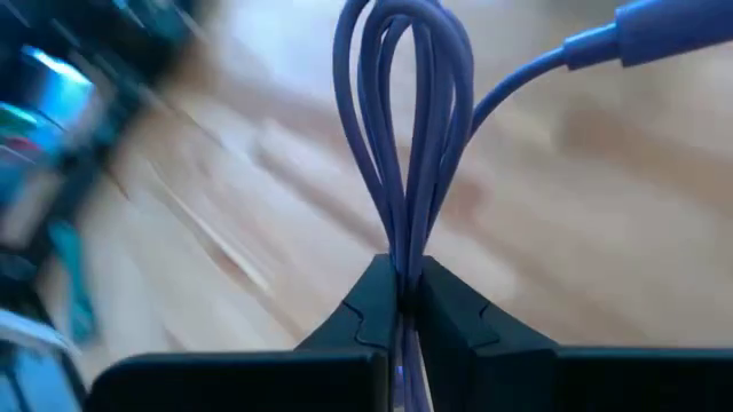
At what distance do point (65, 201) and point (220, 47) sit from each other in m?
0.301

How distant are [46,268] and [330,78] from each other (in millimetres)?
476

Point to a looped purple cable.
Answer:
(403,149)

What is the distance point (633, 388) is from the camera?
0.119 ft

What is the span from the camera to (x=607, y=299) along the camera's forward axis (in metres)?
0.223

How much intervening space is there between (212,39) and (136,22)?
9.0 cm

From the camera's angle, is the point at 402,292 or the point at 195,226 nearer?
the point at 402,292

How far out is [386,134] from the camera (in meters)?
0.094

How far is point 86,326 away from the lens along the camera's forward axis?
1.388ft

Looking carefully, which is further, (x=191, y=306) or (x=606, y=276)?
(x=191, y=306)

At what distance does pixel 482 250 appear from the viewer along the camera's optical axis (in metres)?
0.261

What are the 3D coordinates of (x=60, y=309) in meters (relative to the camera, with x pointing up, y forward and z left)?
(-0.132, 0.471, 0.403)

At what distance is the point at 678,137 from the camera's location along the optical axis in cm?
22.6

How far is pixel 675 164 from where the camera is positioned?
8.79 inches

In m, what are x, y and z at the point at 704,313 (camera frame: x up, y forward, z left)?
(-0.059, 0.202, -0.182)

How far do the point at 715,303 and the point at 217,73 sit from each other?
497mm

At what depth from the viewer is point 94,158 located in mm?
487

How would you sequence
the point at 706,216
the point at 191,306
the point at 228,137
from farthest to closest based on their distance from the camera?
1. the point at 228,137
2. the point at 191,306
3. the point at 706,216
